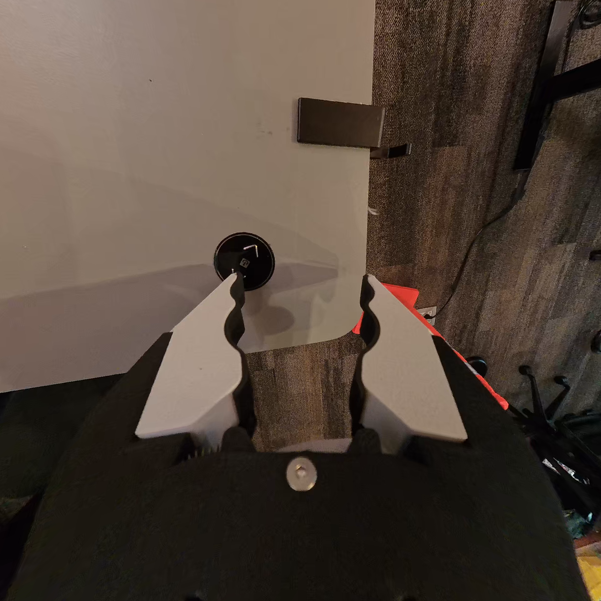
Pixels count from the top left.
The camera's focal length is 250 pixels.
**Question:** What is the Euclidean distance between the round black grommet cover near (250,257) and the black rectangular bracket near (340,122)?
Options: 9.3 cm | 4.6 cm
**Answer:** 9.3 cm

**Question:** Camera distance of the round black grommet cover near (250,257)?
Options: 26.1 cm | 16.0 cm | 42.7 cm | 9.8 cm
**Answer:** 16.0 cm

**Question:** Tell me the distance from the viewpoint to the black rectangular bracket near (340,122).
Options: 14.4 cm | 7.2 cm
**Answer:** 14.4 cm

